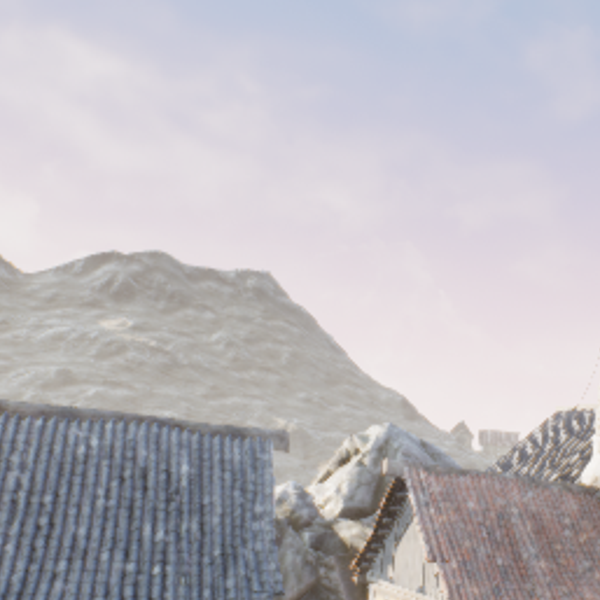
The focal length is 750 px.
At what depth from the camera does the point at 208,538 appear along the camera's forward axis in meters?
12.8

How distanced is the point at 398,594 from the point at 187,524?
5882 mm

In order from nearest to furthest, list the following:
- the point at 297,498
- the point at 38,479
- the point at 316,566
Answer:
the point at 38,479 < the point at 316,566 < the point at 297,498

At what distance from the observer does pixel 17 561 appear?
11.7 m

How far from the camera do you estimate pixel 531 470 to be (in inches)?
894

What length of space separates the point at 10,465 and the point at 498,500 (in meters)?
9.84

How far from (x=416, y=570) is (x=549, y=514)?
358 centimetres

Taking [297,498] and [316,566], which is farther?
[297,498]

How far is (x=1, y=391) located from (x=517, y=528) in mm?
68903

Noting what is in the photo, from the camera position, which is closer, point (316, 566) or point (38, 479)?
point (38, 479)

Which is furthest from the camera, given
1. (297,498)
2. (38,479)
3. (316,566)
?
(297,498)

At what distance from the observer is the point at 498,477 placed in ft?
55.9

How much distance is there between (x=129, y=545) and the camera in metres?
12.4

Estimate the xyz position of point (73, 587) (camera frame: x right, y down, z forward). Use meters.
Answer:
(-3.15, 4.25, 11.60)

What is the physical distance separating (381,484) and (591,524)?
26.5ft

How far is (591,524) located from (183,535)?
9.98 metres

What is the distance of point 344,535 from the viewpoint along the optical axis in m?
22.8

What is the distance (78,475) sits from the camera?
13168 millimetres

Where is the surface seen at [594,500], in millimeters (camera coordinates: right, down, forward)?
(7476, 5152, 17575)

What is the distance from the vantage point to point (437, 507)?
51.5 ft

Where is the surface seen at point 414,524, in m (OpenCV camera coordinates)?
(2.64, 5.08, 16.29)

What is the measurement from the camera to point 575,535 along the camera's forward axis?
16.4 m
